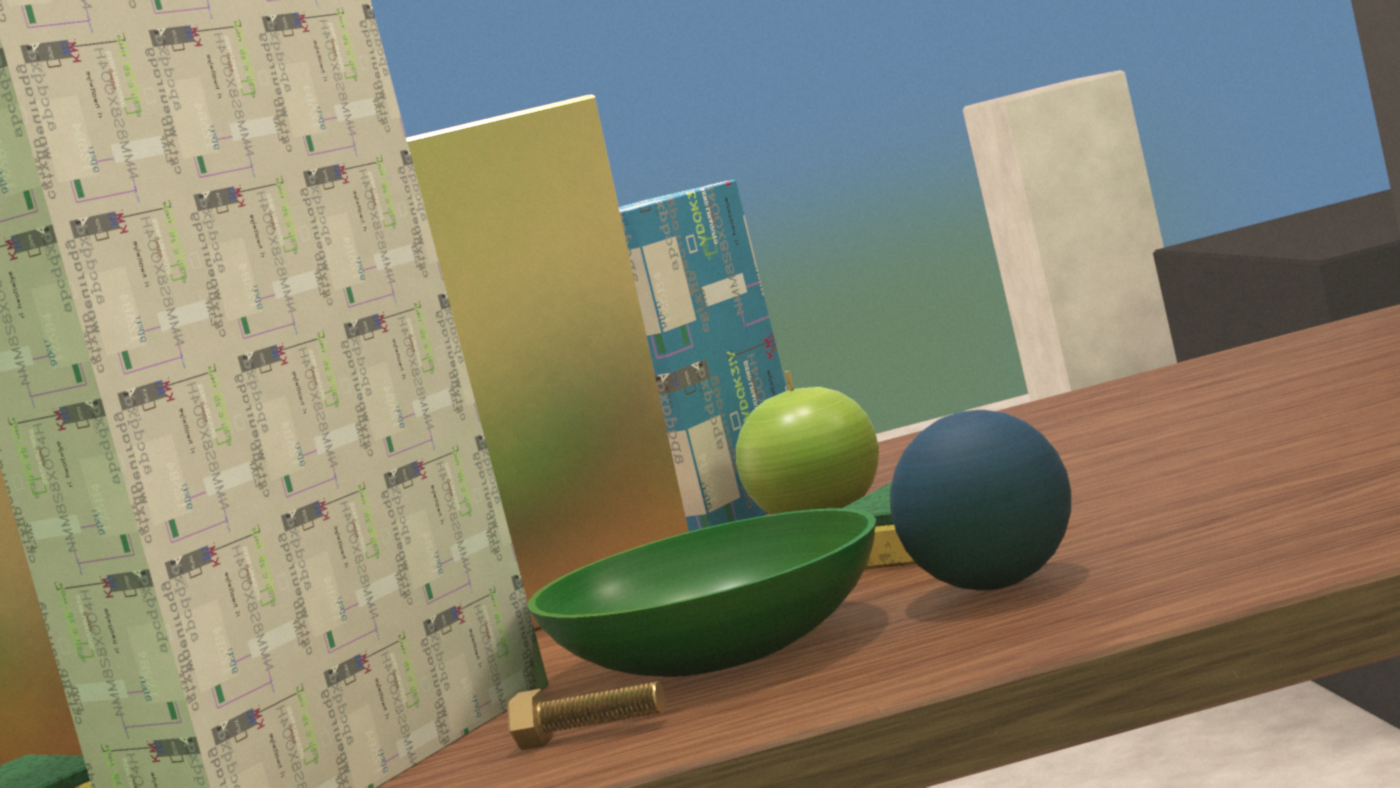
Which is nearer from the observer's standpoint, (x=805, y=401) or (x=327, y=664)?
(x=327, y=664)

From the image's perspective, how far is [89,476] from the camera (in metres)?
0.731

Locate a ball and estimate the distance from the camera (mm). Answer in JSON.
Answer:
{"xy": [980, 500], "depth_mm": 835}

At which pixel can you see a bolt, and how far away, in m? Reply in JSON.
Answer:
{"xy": [578, 712], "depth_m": 0.798}

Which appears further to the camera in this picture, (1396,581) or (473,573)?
(473,573)

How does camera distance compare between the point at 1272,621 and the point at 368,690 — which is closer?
the point at 1272,621

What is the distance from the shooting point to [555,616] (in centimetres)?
83.8

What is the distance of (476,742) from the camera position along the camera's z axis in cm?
83.3

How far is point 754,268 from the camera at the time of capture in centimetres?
118.4

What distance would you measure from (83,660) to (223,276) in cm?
14.0

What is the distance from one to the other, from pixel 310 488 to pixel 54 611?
0.099 m

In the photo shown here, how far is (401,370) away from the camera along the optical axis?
0.847 metres

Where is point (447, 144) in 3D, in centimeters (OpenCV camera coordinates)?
(-11.1, -10.9, 96.9)

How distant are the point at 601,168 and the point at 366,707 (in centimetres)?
30.2

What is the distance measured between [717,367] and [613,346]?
0.141 m

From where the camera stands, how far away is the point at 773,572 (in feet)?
3.045

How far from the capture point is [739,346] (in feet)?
3.815

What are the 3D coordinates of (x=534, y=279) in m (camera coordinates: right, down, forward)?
(-0.074, -0.051, 0.992)

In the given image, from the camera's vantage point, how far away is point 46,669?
0.918 metres
